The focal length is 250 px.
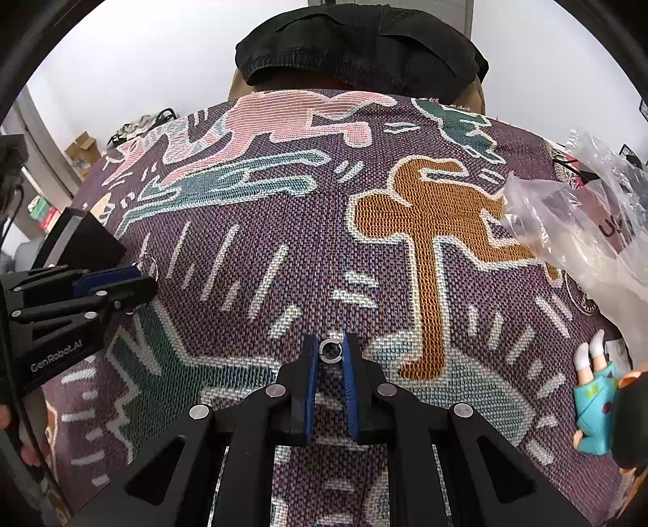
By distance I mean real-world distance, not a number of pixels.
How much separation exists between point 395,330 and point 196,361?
11.6cm

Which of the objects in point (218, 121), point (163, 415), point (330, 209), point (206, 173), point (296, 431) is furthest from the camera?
point (218, 121)

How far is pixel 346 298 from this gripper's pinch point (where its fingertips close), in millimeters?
30

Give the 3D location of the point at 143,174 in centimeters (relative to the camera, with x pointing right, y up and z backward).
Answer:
(-25.0, 14.2, -24.7)

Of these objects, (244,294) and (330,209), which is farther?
(330,209)

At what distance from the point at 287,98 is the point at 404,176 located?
0.610ft

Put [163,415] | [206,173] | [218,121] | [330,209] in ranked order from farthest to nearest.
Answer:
[218,121]
[206,173]
[330,209]
[163,415]

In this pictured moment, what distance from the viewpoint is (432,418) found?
0.06m

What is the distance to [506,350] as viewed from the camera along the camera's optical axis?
11.5 centimetres

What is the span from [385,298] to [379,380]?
0.06m

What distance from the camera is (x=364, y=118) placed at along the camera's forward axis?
0.24m

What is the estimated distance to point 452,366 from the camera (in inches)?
4.57

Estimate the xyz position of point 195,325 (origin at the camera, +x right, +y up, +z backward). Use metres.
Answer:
(-0.083, -0.029, -0.139)

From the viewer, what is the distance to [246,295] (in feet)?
0.48

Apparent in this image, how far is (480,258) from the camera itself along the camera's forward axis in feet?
0.48

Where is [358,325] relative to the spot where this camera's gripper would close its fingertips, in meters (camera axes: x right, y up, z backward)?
(0.015, 0.012, -0.003)

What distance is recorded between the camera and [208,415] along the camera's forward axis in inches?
2.33

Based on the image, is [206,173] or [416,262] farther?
[206,173]

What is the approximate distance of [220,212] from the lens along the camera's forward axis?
184 millimetres

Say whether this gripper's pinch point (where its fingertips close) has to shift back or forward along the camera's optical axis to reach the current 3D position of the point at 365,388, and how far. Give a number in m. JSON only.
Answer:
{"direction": "back", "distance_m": 0.051}

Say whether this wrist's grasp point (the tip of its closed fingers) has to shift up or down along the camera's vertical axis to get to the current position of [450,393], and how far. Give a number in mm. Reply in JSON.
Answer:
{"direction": "down", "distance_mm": 23}

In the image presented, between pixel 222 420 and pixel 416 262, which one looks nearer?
pixel 222 420

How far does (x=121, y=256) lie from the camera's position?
0.17 metres

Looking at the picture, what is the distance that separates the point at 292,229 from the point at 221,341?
0.09m

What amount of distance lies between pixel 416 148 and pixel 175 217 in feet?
0.76

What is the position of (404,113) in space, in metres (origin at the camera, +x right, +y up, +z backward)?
(0.087, 0.189, -0.229)

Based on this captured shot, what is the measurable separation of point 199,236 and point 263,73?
0.37 metres
